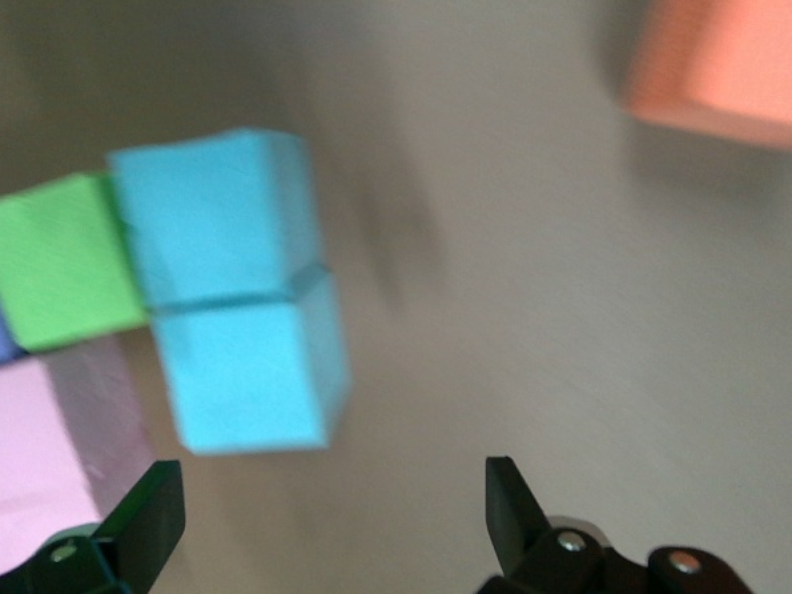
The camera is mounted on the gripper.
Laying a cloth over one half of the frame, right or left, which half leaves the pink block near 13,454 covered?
left

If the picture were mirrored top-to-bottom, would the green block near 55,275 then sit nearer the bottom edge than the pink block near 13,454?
yes

